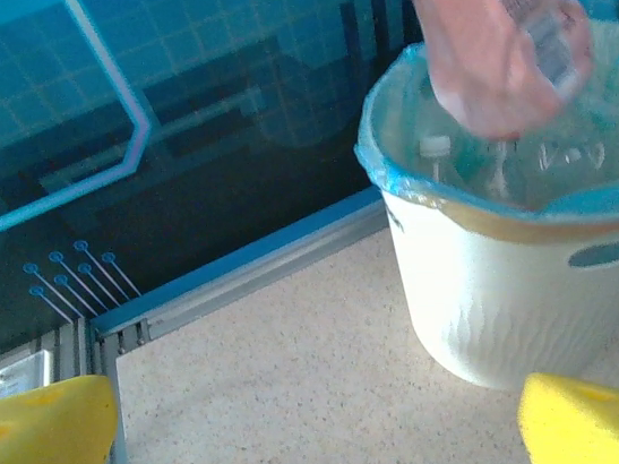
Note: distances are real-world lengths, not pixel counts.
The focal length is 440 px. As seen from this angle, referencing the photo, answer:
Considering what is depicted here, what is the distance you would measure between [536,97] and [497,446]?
0.390 m

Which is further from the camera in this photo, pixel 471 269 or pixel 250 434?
pixel 250 434

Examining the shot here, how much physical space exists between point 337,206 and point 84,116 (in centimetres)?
40.4

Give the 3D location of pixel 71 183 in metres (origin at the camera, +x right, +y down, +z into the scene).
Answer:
(-0.300, -0.061, 0.555)

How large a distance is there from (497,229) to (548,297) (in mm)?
94

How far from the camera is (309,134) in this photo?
0.649 meters

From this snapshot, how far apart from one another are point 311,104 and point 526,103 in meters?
0.449

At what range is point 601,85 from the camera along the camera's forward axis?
39.3 cm

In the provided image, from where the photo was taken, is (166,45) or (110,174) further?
(110,174)

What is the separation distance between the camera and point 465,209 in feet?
0.913

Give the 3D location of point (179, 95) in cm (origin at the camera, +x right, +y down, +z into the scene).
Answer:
(-15.9, -16.7, 53.9)

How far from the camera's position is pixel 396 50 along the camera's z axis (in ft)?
2.026

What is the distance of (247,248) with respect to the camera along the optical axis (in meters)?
0.734

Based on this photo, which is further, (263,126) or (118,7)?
(263,126)

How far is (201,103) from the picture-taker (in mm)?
556

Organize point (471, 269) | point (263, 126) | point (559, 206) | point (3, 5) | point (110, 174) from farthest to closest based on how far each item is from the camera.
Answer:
point (263, 126)
point (110, 174)
point (3, 5)
point (471, 269)
point (559, 206)

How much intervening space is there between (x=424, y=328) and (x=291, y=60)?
368 mm

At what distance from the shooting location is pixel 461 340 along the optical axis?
43.3 cm

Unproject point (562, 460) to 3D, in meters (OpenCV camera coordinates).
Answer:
(0.045, 0.041, 0.078)

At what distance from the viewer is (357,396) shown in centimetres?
51.7

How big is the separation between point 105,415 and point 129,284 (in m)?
0.653

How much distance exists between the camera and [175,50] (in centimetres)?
50.5

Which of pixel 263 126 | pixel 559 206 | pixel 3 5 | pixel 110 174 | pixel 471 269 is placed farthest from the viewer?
pixel 263 126
